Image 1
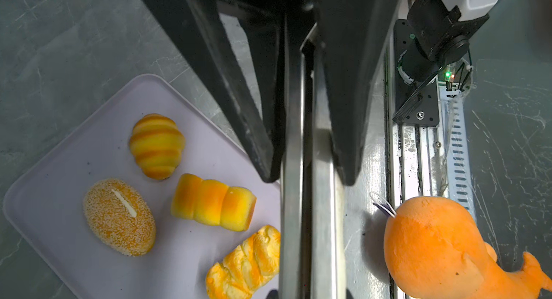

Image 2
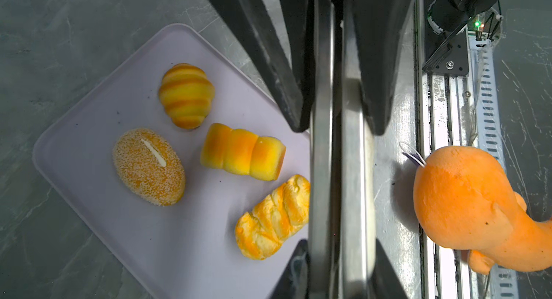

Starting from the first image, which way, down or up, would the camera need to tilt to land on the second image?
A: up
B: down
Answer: B
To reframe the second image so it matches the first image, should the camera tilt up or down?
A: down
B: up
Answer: B
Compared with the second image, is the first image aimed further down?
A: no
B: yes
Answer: A
